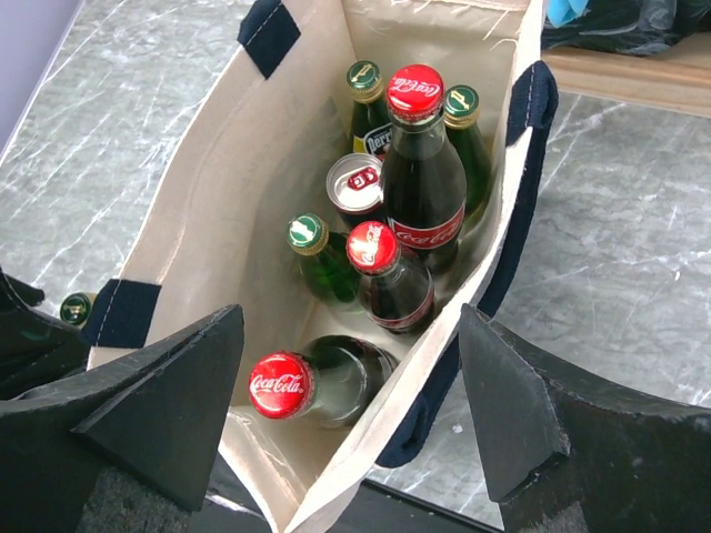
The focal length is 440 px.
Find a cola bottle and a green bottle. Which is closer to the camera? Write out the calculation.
Cola bottle: pixel (423, 177), depth: about 25.5 cm
Green bottle: pixel (462, 110), depth: about 30.1 cm
Depths: 25.5 < 30.1
Answer: cola bottle
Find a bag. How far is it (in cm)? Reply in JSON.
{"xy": [258, 150], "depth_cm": 31.7}
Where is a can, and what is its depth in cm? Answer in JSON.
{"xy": [353, 189], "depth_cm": 35.8}
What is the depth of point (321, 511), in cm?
18.5
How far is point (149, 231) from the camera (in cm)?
24.8
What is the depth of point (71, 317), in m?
0.310
